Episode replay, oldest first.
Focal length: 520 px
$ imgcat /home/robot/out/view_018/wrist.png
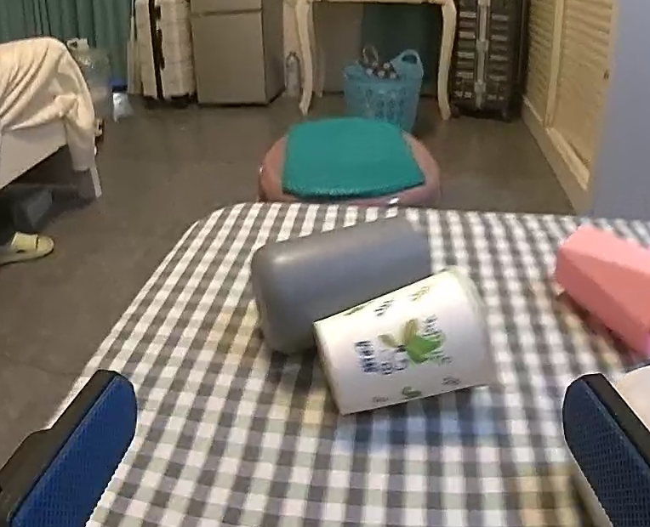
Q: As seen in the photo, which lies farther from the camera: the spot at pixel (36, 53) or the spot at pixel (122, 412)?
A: Of the pair the spot at pixel (36, 53) and the spot at pixel (122, 412), the one farther out is the spot at pixel (36, 53).
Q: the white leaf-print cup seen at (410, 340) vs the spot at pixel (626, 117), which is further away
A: Seen from the camera, of the white leaf-print cup seen at (410, 340) and the spot at pixel (626, 117) the further one is the spot at pixel (626, 117).
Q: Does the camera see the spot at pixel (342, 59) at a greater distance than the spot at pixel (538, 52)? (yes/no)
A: yes
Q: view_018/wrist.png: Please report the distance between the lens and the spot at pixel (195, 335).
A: The distance between the lens and the spot at pixel (195, 335) is 0.342 meters.
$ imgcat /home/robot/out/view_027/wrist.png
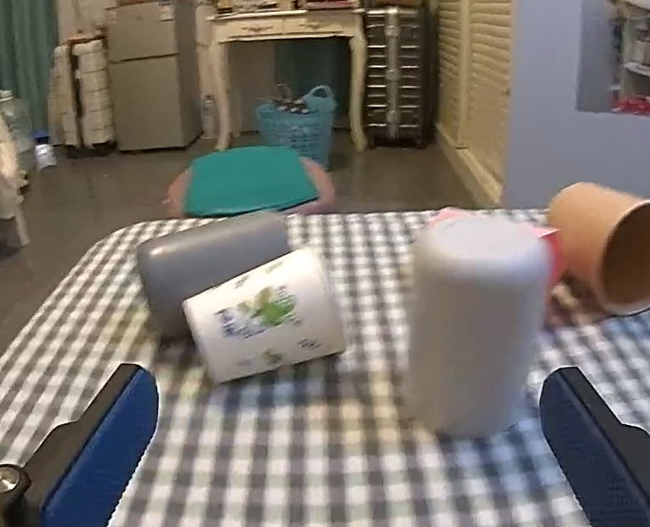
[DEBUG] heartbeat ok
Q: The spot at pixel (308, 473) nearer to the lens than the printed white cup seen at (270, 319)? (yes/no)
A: yes
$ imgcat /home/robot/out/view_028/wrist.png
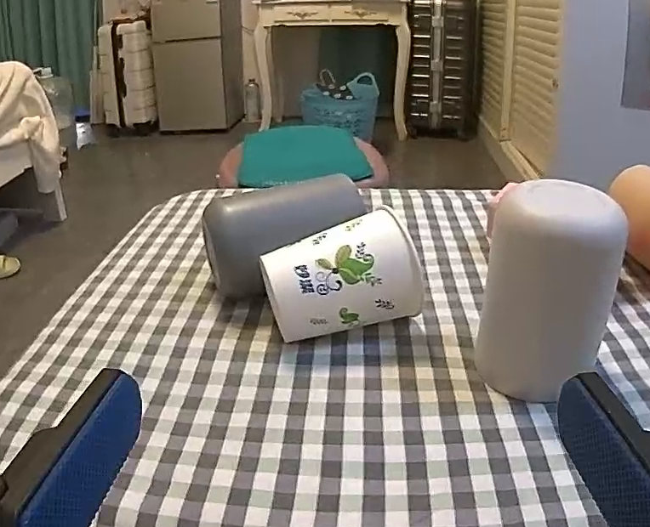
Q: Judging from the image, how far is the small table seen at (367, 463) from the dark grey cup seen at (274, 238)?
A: The straight-line distance between the small table seen at (367, 463) and the dark grey cup seen at (274, 238) is 0.152 meters.
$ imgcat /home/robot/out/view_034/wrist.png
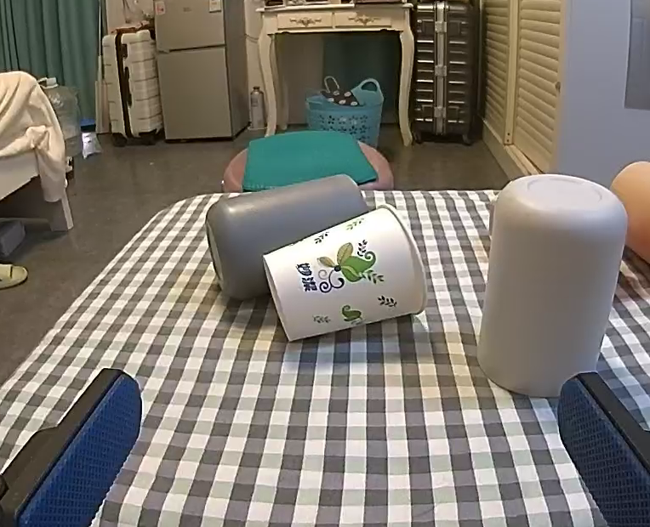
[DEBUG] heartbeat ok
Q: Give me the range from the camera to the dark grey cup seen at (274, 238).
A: The distance between the lens and the dark grey cup seen at (274, 238) is 0.323 meters.
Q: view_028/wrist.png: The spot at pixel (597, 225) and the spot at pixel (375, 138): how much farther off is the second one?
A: The spot at pixel (375, 138) is more remote from the camera than the spot at pixel (597, 225) by 2.271 meters.
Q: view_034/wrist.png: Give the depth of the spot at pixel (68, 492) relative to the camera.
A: Relative to the camera, the spot at pixel (68, 492) sits at a depth of 0.076 meters.
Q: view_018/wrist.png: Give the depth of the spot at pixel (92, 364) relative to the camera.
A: The range from the camera to the spot at pixel (92, 364) is 0.317 meters.
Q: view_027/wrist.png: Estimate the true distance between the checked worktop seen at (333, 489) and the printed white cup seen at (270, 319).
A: The checked worktop seen at (333, 489) and the printed white cup seen at (270, 319) are 0.098 meters apart.
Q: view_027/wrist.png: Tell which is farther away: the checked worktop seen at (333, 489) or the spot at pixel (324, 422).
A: Looking at the checked worktop seen at (333, 489) and the spot at pixel (324, 422), the one further back is the spot at pixel (324, 422).
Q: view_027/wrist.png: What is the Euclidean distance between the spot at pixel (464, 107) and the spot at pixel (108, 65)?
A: distance from the spot at pixel (464, 107) to the spot at pixel (108, 65) is roughly 1.815 meters
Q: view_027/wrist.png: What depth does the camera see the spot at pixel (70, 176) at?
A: The spot at pixel (70, 176) sits 2.404 meters from the camera.
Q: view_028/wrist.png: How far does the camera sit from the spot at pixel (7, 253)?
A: In camera coordinates, the spot at pixel (7, 253) has a depth of 1.510 meters.
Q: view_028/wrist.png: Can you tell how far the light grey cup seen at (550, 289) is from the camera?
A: The scene depth at the light grey cup seen at (550, 289) is 0.224 meters.
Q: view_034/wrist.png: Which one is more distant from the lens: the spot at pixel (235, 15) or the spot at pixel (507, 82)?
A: Comparing the spot at pixel (507, 82) and the spot at pixel (235, 15), the more distant object is the spot at pixel (235, 15).
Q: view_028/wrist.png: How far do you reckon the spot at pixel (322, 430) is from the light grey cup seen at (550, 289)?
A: The distance from the spot at pixel (322, 430) to the light grey cup seen at (550, 289) is 0.126 meters.
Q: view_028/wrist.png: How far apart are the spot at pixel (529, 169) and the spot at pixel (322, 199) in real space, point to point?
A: The distance of the spot at pixel (529, 169) from the spot at pixel (322, 199) is about 1.569 meters.
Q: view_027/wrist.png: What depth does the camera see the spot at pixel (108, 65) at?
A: The picture puts the spot at pixel (108, 65) at a depth of 2.450 meters.
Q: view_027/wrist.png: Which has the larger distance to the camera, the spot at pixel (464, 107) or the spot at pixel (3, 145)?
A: Depth comparison of the spot at pixel (464, 107) and the spot at pixel (3, 145): the farther is the spot at pixel (464, 107).
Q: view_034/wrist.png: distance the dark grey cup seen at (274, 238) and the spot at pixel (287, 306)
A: The dark grey cup seen at (274, 238) and the spot at pixel (287, 306) are 0.057 meters apart.
